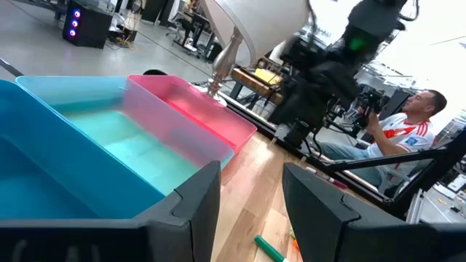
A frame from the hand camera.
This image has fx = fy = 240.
Pointing the fingers straight at the green marker at (271, 251) calls for a shift of 0.040 m to the right and 0.206 m down.
Along where the gripper points, the separation between its tips and the green marker at (271, 251) is 0.150 m.
